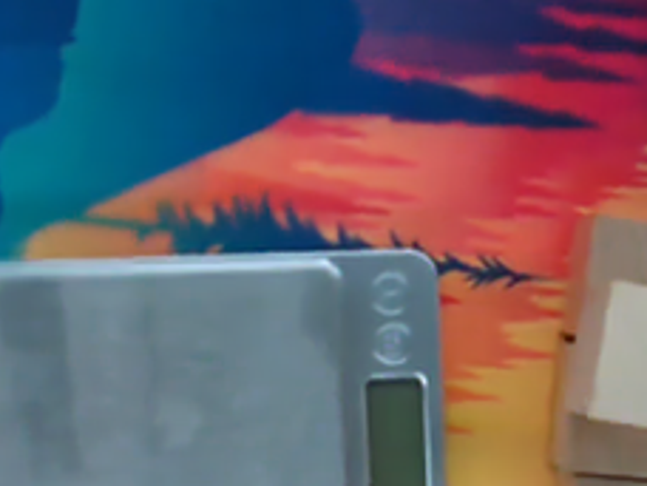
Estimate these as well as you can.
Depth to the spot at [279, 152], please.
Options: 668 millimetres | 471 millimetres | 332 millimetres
332 millimetres
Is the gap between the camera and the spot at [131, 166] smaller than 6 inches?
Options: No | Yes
No
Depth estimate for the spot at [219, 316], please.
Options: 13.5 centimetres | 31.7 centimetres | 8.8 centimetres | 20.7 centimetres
31.7 centimetres
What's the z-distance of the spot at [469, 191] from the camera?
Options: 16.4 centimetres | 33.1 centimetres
33.1 centimetres
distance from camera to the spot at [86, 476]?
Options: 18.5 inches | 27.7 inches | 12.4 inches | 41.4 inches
12.4 inches
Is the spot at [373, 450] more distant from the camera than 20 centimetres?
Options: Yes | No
Yes
